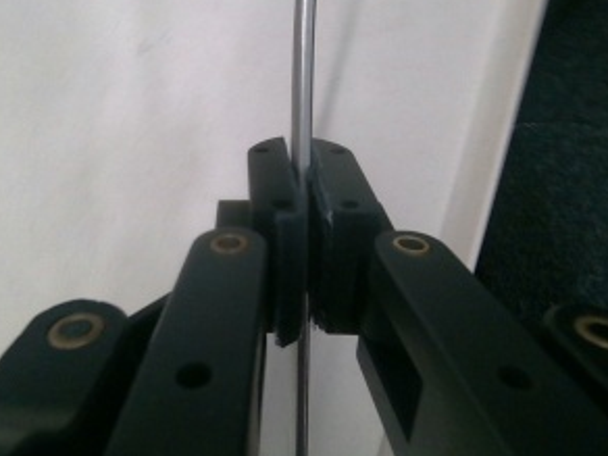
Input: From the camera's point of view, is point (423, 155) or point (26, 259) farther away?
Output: That's point (423, 155).
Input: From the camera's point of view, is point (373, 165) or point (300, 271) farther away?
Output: That's point (373, 165).
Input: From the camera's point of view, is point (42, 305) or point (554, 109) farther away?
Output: That's point (554, 109).
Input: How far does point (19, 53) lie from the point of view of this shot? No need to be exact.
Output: Its depth is about 15 cm.
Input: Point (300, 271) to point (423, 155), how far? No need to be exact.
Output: 10 cm
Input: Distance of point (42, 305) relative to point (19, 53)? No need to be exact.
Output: approx 9 cm
